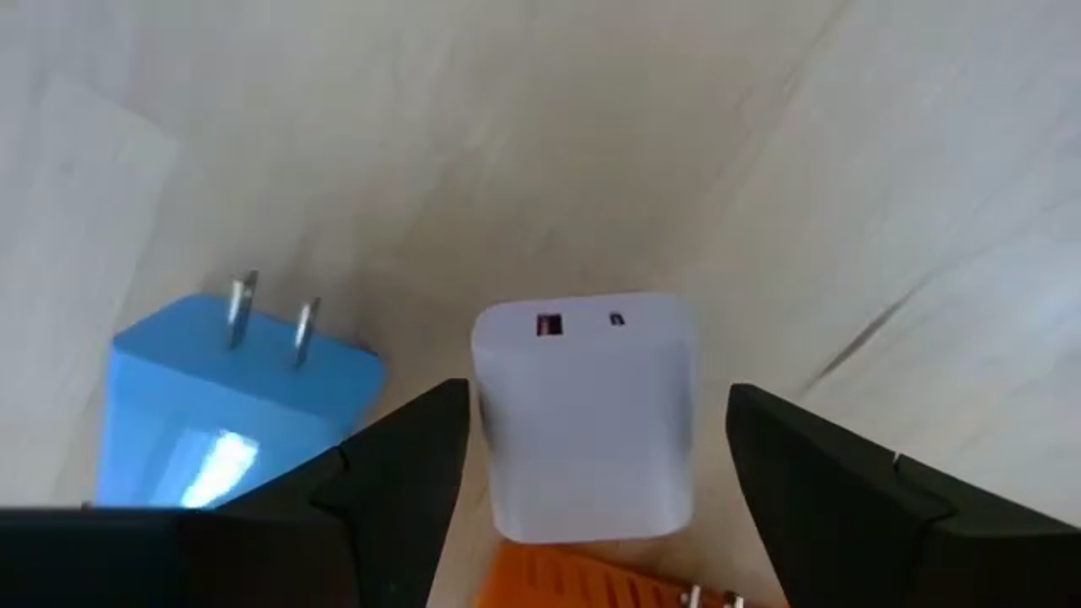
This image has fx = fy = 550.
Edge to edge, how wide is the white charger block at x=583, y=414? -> approx. 3.9 centimetres
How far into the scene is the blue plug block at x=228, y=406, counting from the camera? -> approx. 9.7 centimetres
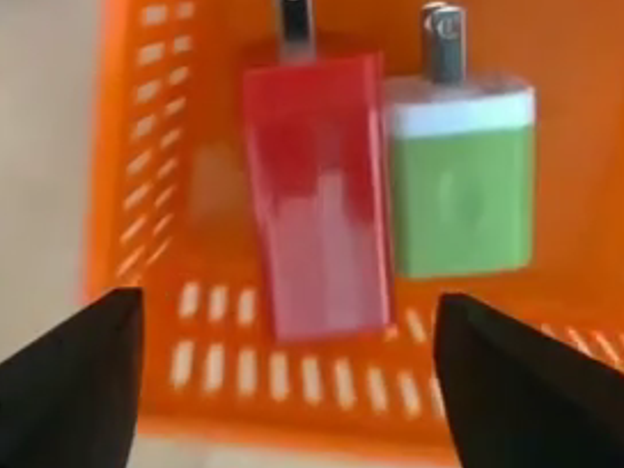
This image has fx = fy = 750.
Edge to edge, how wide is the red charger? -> approx. 2.6 centimetres
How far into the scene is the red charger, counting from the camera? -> approx. 14.1 centimetres
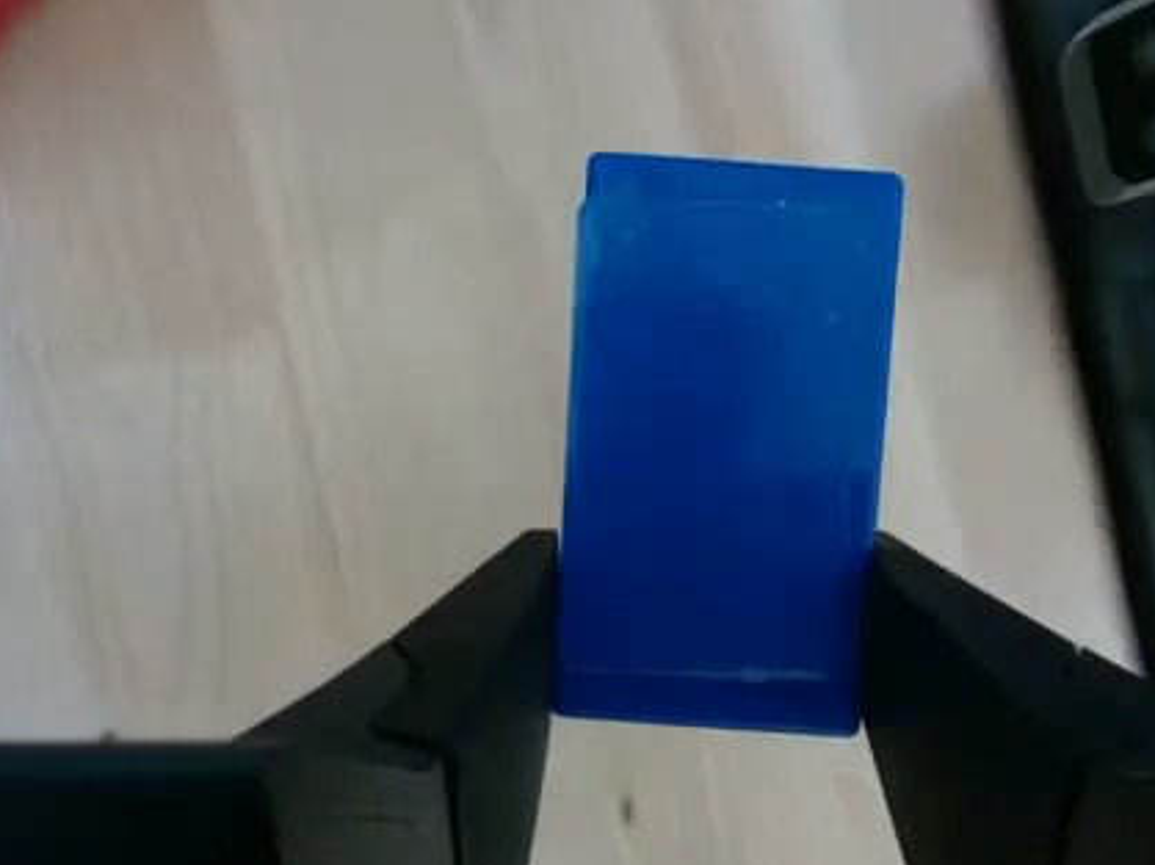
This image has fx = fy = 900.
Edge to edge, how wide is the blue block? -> approx. 3.4 centimetres
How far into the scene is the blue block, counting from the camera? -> approx. 9.6 centimetres
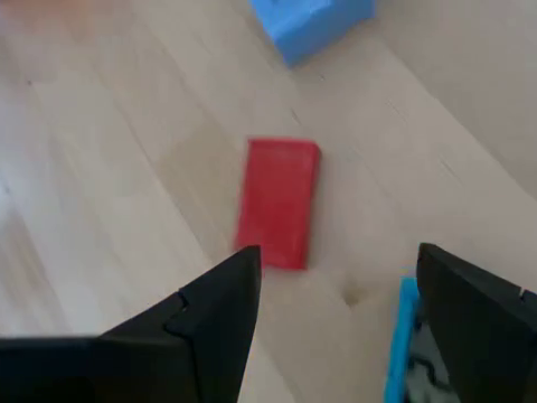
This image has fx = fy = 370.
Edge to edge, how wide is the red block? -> approx. 3.4 centimetres
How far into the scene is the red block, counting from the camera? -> approx. 17.1 centimetres
